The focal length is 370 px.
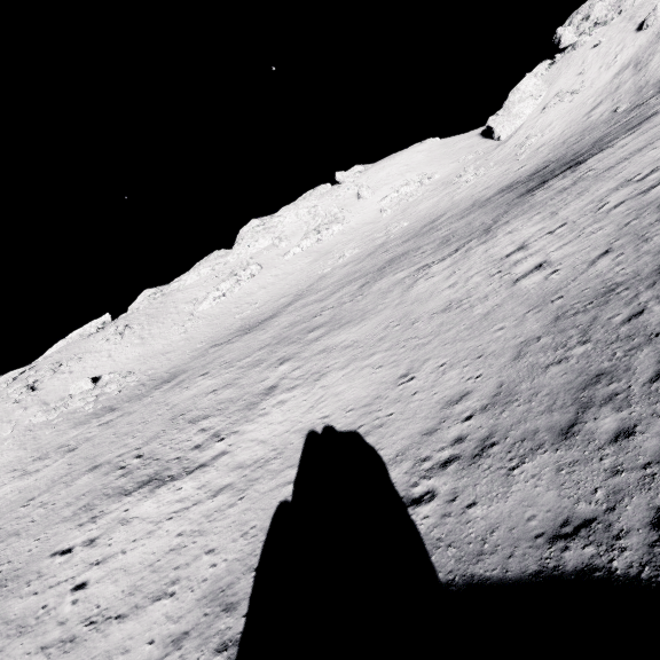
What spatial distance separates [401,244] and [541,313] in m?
29.4

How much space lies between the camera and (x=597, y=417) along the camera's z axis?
8.21 metres

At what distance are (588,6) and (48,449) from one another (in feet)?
299

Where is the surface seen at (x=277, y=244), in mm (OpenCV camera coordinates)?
(-9130, -15174, 64901)

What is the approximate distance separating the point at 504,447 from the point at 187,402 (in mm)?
23431

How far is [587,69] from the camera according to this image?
49520mm

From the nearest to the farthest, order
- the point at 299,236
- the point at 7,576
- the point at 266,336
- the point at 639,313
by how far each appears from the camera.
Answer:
the point at 639,313 < the point at 7,576 < the point at 266,336 < the point at 299,236

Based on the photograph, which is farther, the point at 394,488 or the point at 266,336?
the point at 266,336

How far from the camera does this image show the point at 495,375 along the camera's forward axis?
12.1m

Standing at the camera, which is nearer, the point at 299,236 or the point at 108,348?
the point at 108,348

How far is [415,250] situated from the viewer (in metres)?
32.7

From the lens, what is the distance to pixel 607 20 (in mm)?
51742

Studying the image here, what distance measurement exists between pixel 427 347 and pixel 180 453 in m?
14.8

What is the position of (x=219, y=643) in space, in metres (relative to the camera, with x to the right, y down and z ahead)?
(-2.73, 7.77, 9.36)

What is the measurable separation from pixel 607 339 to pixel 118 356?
173ft

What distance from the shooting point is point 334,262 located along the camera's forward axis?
2007 inches

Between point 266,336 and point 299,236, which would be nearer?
point 266,336

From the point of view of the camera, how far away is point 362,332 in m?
22.5

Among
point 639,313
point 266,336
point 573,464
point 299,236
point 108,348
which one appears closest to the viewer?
point 573,464

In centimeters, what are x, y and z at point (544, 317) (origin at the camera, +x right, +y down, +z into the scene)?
(764, -44, 1273)

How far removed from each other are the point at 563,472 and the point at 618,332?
4.72 metres

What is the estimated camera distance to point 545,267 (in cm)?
1546

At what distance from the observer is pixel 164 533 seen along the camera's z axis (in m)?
15.1
